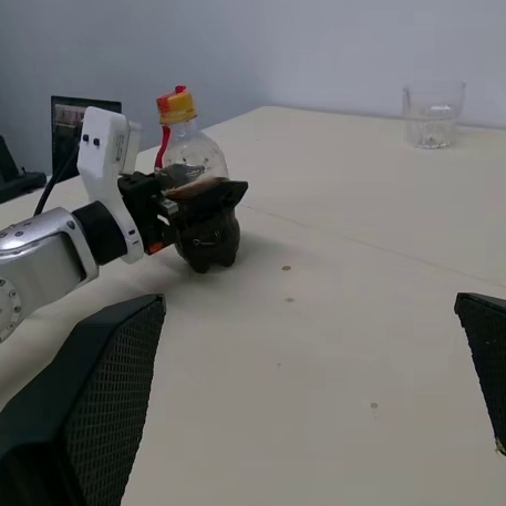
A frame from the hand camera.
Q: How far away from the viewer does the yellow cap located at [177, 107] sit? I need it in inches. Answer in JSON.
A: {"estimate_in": 13.7}
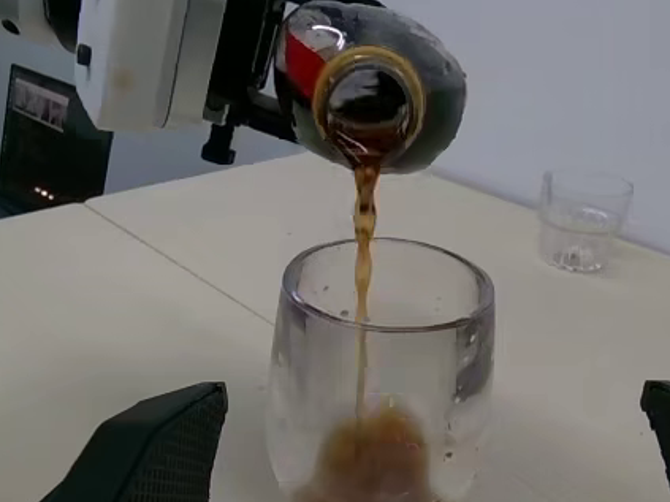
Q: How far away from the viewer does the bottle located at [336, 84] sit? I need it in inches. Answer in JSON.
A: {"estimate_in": 6.2}
